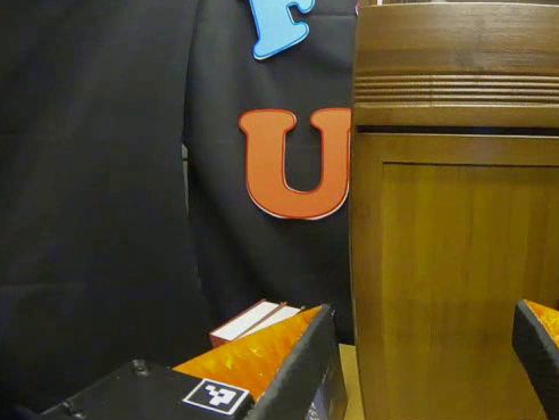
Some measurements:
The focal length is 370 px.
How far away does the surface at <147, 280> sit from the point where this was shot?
I'd estimate 32.5 in.
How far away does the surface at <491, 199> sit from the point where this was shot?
I'd estimate 11.9 in.
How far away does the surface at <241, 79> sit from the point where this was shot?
I'd estimate 34.5 in.
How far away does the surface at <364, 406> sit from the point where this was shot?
I'd estimate 17.8 in.
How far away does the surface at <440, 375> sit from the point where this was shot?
I'd estimate 15.0 in.
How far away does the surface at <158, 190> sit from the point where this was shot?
I'd estimate 33.1 in.
